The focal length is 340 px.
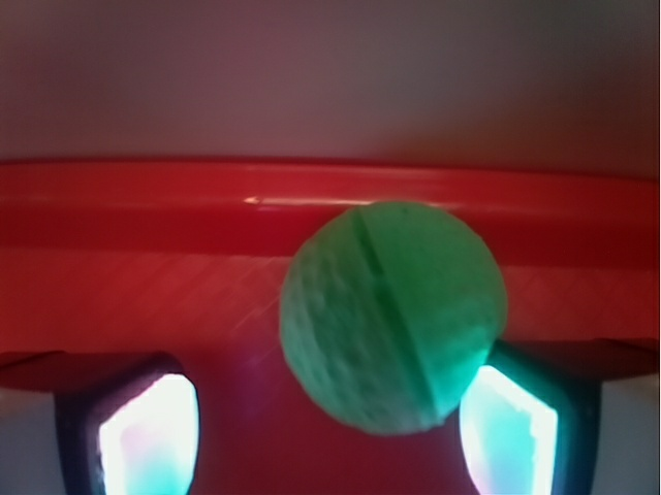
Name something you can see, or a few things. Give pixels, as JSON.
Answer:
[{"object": "green ball", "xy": [392, 315]}]

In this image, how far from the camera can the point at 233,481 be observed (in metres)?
0.077

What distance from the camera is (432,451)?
3.07 inches
